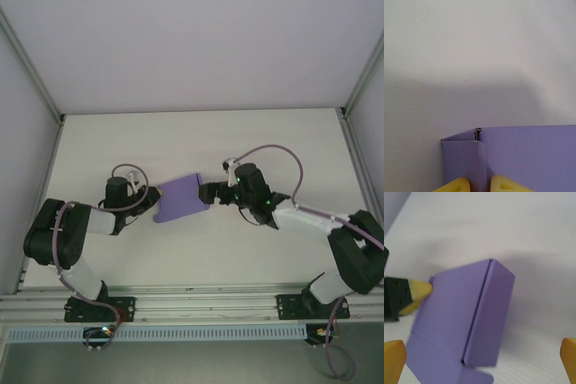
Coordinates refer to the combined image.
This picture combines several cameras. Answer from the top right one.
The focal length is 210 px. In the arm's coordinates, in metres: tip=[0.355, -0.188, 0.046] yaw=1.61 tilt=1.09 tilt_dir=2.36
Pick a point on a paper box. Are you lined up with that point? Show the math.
Paper box: at (553, 166)
Going straight down, the gripper lands at: (428, 183)
Offset right in the picture ≈ 0.041 m
Offset up in the picture ≈ 0.009 m
Picture right, in the arm's axes = (cos(yaw), sin(yaw)) = (cos(1.61), sin(1.61)) = (-0.039, 0.999)
Picture up, in the arm's axes = (-sin(yaw), cos(yaw)) = (-0.999, -0.039)
Move = offset right × picture right + offset up × picture up = 0.041 × (-0.039, 0.999) + 0.009 × (-0.999, -0.039) = (-0.011, 0.041) m
New position = tip + move = (0.355, -0.188) + (-0.011, 0.041) = (0.344, -0.147) m
Distance to move = √((-0.011)² + 0.041²) = 0.042 m
Lined up (within 0.02 m)? 0.042 ≥ 0.02, so no
